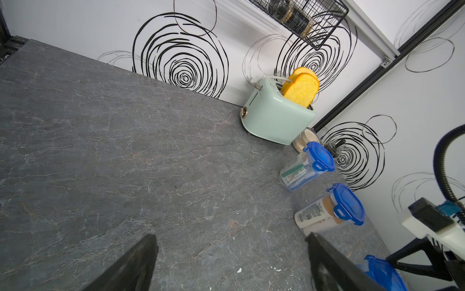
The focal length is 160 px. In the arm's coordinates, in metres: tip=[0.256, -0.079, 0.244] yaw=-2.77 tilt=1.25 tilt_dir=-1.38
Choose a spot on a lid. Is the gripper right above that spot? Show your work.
Lid: at (349, 209)
Going straight down, the gripper lands at: (156, 279)
Gap right in the picture ≈ 0.342 m
Gap up in the picture ≈ 0.115 m
Picture right, in the arm's axes = (cos(yaw), sin(yaw)) = (cos(-2.77), sin(-2.77)) = (-0.932, -0.363)
Picture up, in the arm's axes = (-sin(yaw), cos(yaw)) = (0.363, -0.932)
Move = gap right * picture right + gap up * picture up = 0.342 * (-0.932, -0.363) + 0.115 * (0.363, -0.932) = (-0.277, -0.231) m
Target = tip + move = (0.256, -0.079) + (-0.277, -0.231) = (-0.021, -0.310) m
Distance to move = sqrt((-0.277)^2 + (-0.231)^2) = 0.361 m
Lined up (within 0.02 m)? 0.361 >= 0.02, so no
